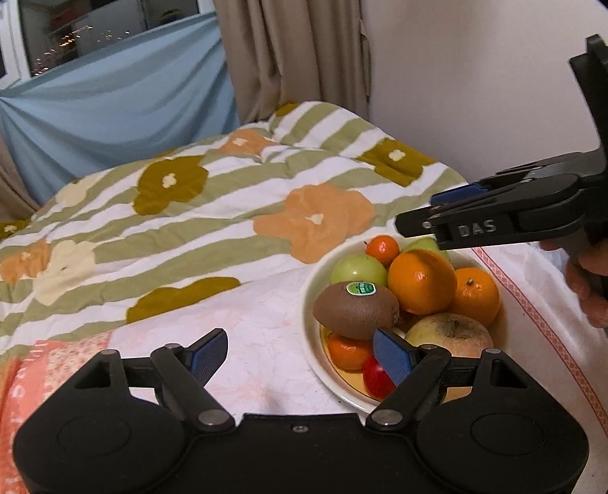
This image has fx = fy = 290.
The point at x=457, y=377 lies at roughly 0.087 m from the camera.
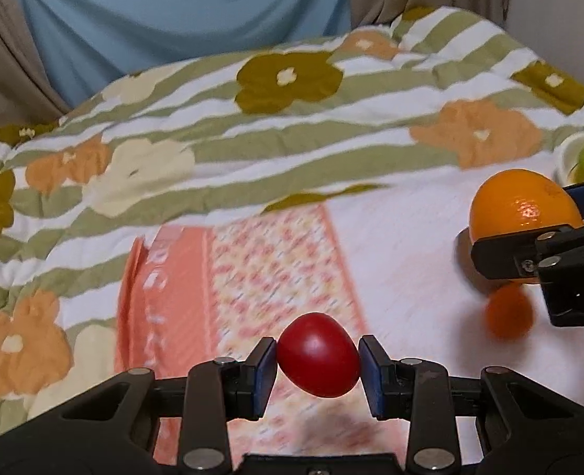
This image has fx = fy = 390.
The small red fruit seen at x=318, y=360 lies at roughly 0.136 m from the camera.
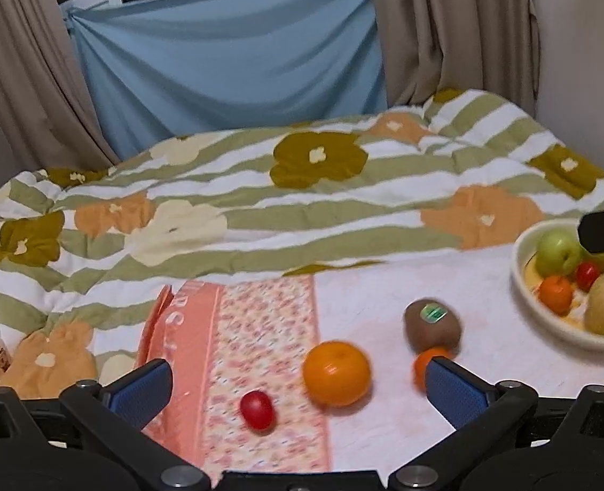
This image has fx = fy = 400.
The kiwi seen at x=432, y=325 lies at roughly 0.331 m from the camera.
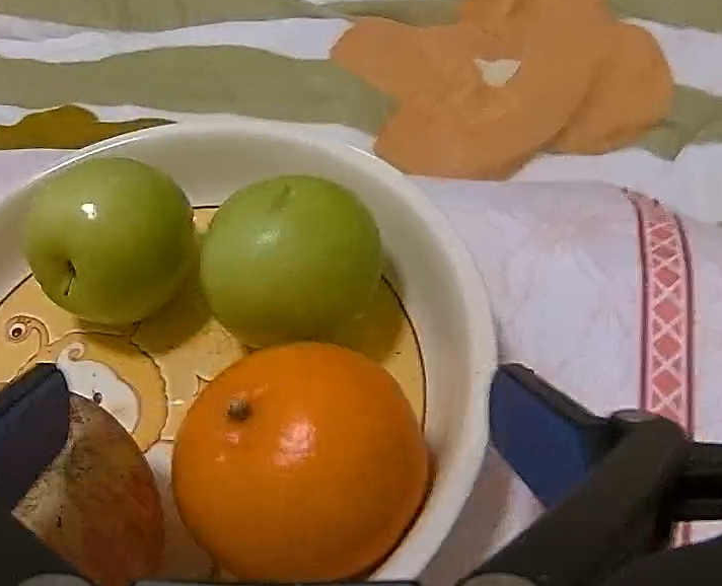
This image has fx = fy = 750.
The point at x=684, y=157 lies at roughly 0.507 m from the camera.
